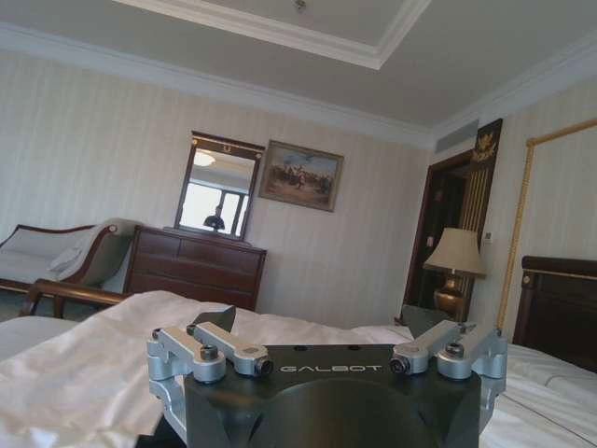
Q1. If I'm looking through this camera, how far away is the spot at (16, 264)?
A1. Approximately 2.85 m

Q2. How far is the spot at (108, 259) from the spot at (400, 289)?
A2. Approximately 2.82 m

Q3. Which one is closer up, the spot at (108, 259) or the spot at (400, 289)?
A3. The spot at (108, 259)

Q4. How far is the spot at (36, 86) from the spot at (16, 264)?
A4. Approximately 1.76 m

